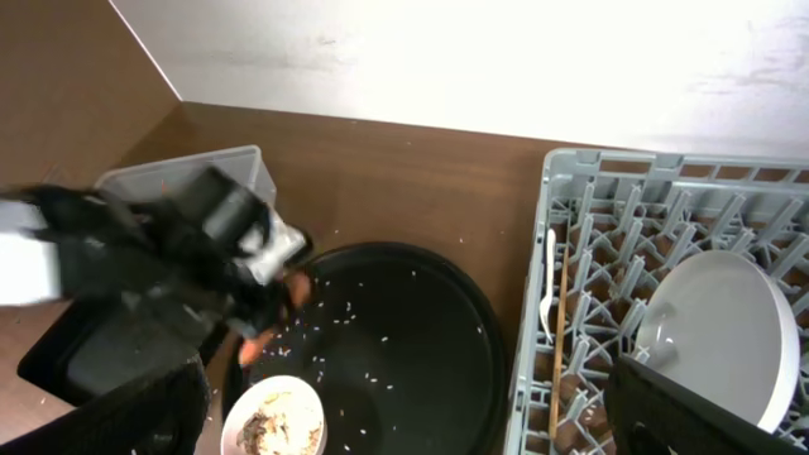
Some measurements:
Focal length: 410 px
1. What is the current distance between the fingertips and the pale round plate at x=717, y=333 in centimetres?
approximately 39.9 centimeters
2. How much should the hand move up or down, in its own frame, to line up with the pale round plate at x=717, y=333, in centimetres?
down 16.9 centimeters
